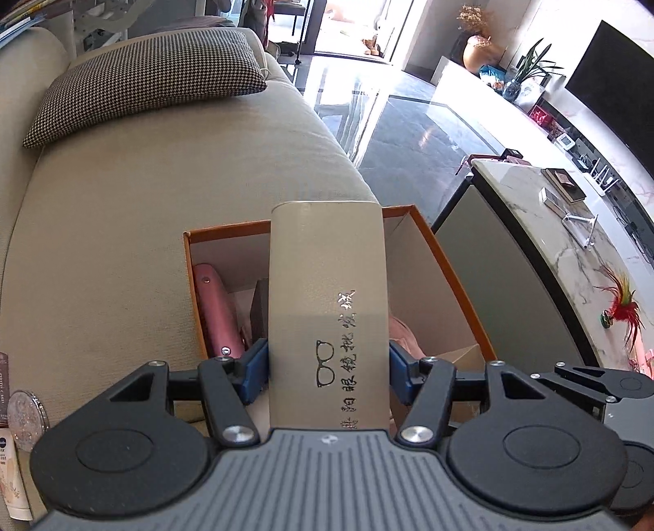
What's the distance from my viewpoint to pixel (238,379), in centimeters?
9.8 centimeters.
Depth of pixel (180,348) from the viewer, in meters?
0.268 meters.
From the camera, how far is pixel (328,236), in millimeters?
139 millimeters.
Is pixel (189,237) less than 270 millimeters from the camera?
Yes.
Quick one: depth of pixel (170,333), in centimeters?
27.2 centimeters.
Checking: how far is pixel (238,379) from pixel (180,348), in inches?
8.2 inches.
